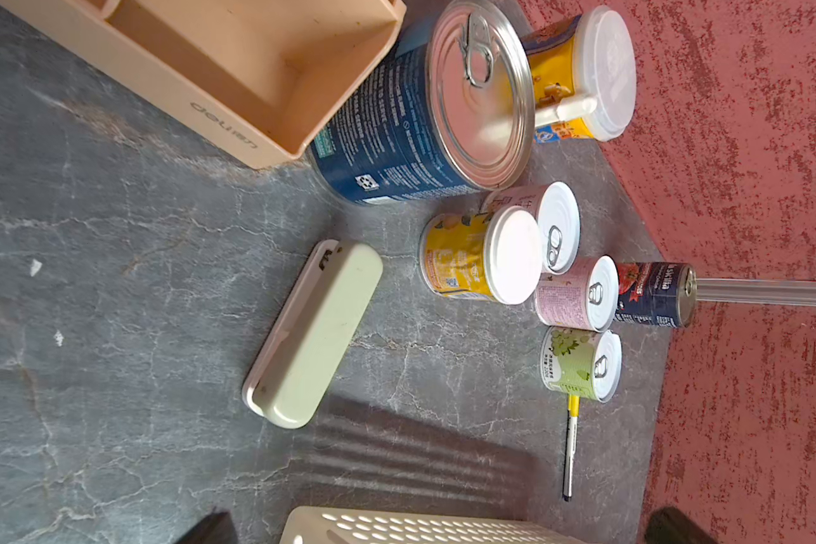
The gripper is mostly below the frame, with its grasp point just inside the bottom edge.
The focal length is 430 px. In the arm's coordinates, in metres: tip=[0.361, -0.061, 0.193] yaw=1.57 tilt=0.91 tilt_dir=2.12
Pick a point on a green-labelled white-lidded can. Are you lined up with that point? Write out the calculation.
Green-labelled white-lidded can: at (582, 366)
Where the gripper would land if it went straight down: (178, 384)
Offset right in the image ≈ 0.360 m
Offset up in the image ≈ -0.043 m (measured in the arm's xy plane; from this camera angle, the point appears above the landing spot)
Image right, in the arm's axes = (cos(yaw), sin(yaw)) = (cos(1.57), sin(1.57)) = (0.001, 1.000)
Image up, in the arm's axes = (-sin(yaw), cos(yaw)) = (-1.000, 0.001)
Move = offset right × image right + offset up × image up = 0.360 × (0.001, 1.000) + (-0.043) × (-1.000, 0.001) = (0.043, 0.360) m
Goal = tip + move = (0.361, -0.061) + (0.043, 0.360) = (0.404, 0.299) m
Length of the move = √(0.043² + 0.360²) = 0.363 m
Lined up (within 0.02 m)? 0.363 ≥ 0.02, so no
